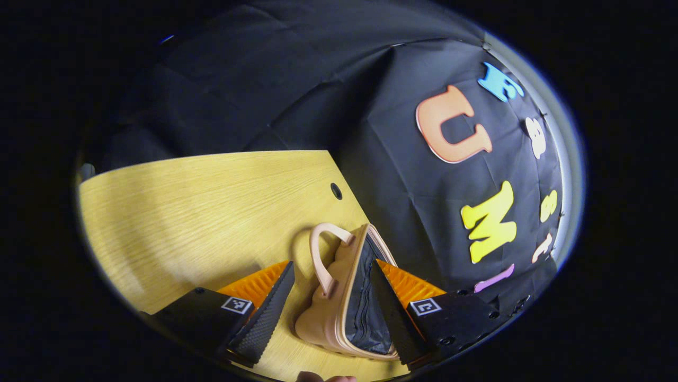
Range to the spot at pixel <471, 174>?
460 mm
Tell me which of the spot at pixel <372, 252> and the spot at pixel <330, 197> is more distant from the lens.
the spot at pixel <330, 197>
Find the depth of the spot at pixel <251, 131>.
498 mm
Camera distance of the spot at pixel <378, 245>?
334 mm
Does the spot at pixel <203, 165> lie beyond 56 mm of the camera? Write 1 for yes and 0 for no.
1
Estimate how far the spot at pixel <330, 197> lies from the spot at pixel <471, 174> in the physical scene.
506 mm
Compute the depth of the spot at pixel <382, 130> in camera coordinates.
493 mm
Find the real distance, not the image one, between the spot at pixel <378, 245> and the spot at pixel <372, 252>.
23 mm
